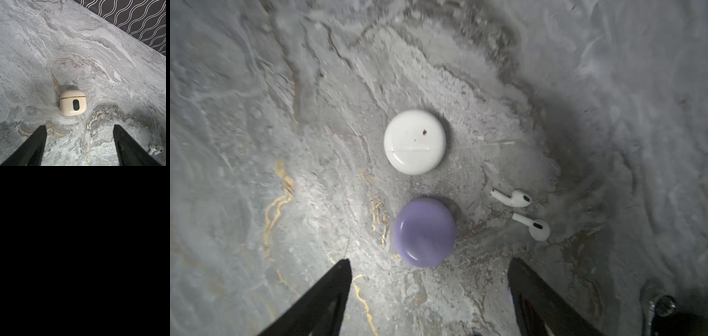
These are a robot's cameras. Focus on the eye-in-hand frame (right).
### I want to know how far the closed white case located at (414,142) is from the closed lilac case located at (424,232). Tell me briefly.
Best guess: 6.4 cm.

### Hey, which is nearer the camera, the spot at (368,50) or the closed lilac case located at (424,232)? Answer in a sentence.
The closed lilac case located at (424,232) is the nearer one.

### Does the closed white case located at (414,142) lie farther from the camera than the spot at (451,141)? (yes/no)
No

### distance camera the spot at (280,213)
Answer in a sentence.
It's roughly 15.4 cm from the lens.

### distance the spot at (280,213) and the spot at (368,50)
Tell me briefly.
Close to 14.8 cm.

